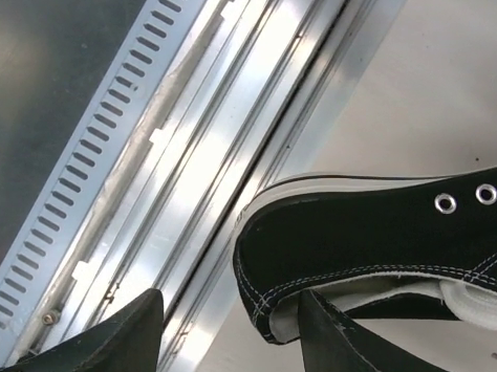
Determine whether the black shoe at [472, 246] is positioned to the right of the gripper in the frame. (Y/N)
Y
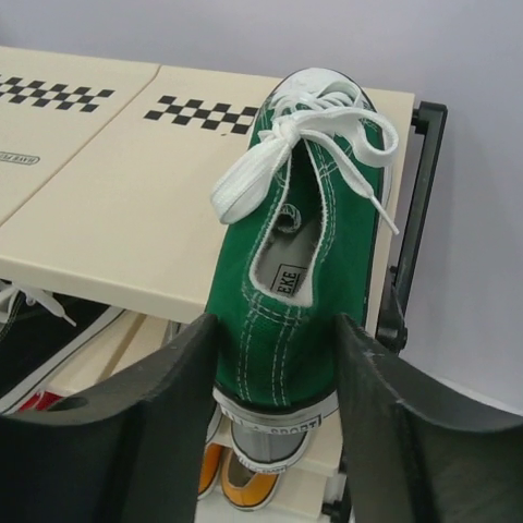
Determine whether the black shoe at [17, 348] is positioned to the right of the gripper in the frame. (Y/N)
N
